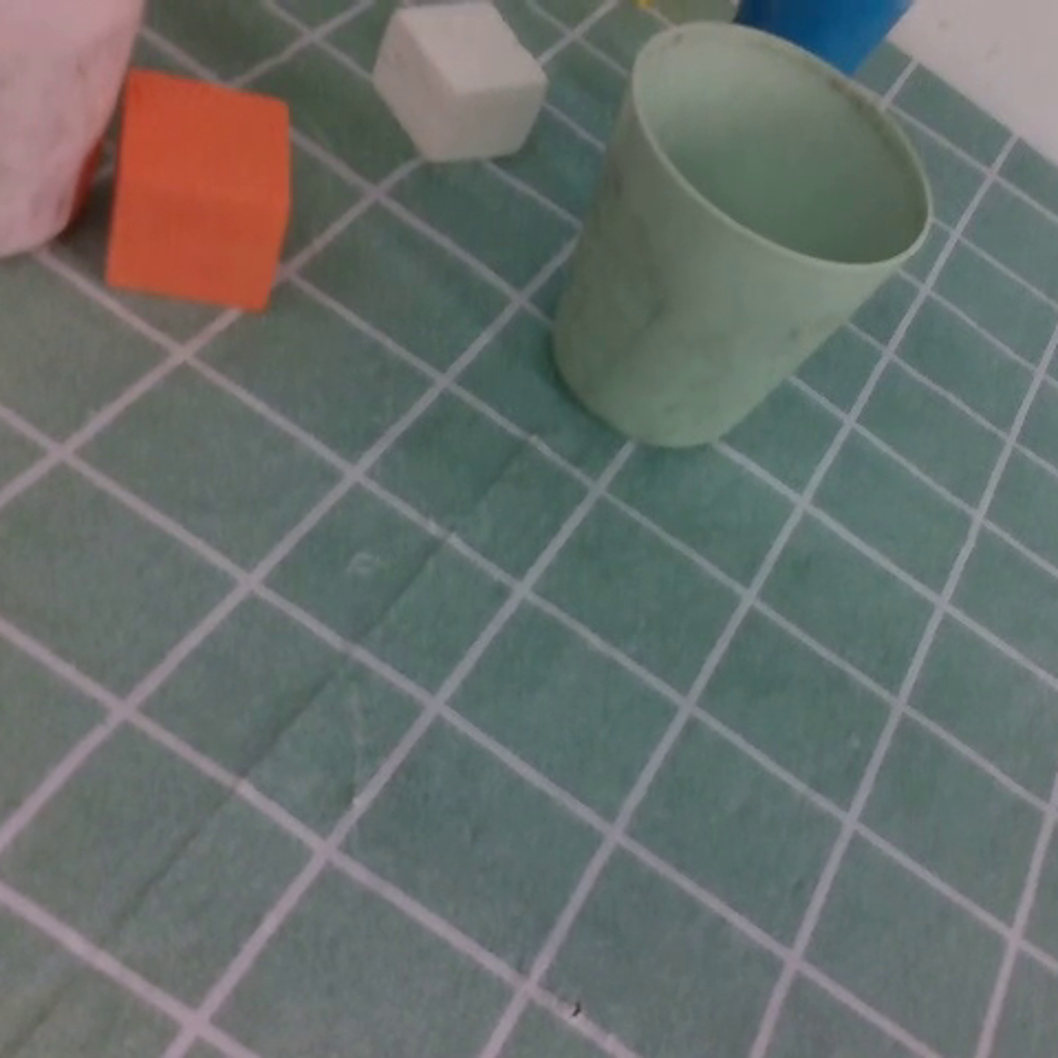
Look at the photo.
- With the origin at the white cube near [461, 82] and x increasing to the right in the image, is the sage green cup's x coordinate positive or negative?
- Positive
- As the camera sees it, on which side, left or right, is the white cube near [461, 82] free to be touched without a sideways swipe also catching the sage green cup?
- Left
